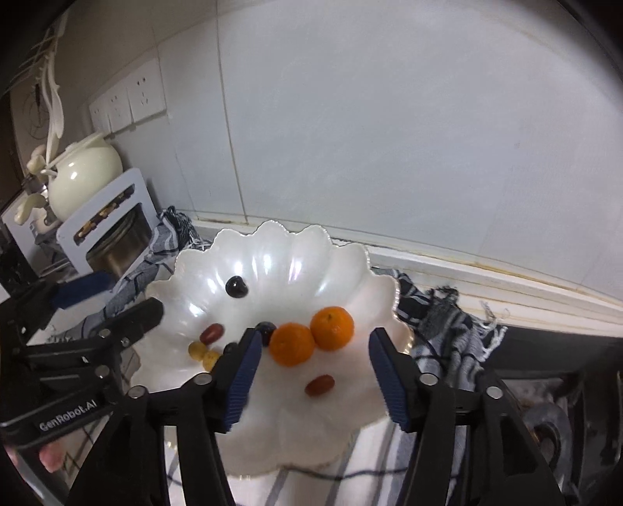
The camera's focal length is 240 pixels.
> Who's closer to the camera, the spot at [251, 238] or the spot at [373, 134]?
The spot at [373, 134].
> What's the range from the camera to the spot at [395, 260]?
About 12.0 inches.
> Camera-to-spot at [329, 278] range?
About 11.7 inches.
> How much distance separates the camera from the spot at [403, 350]?
About 7.3 inches.
